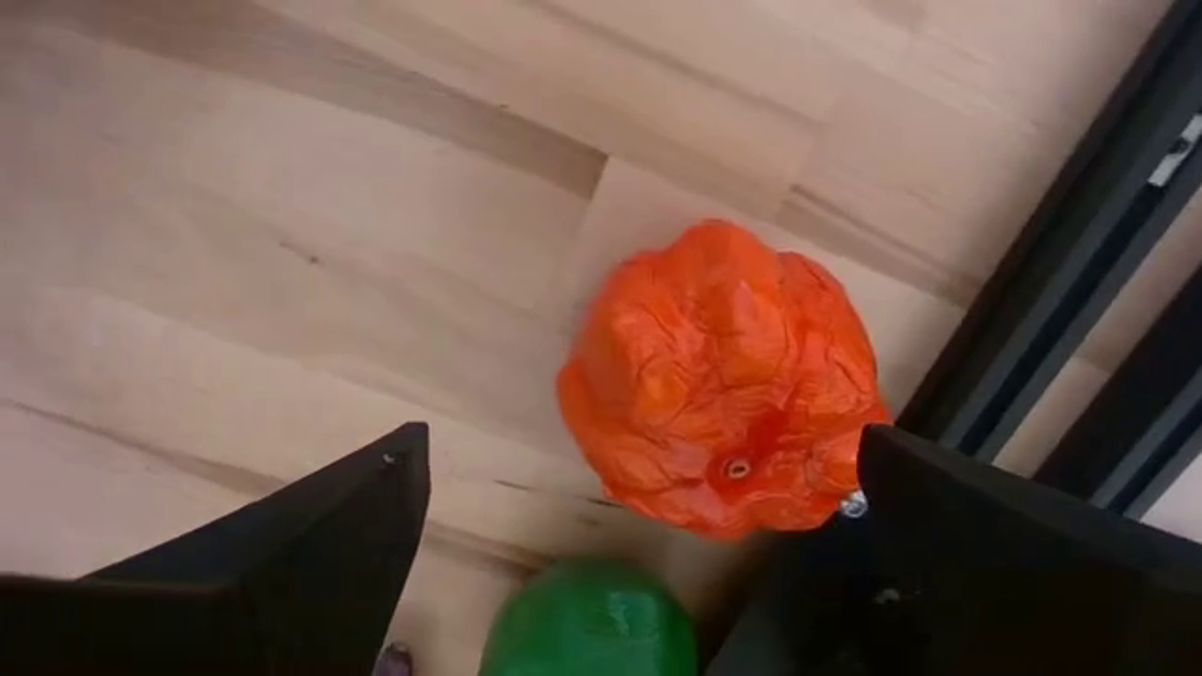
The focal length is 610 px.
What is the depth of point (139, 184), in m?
0.171
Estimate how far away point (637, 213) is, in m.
0.178
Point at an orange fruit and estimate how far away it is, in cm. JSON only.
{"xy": [724, 385], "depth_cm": 14.2}
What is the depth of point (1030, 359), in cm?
18.6
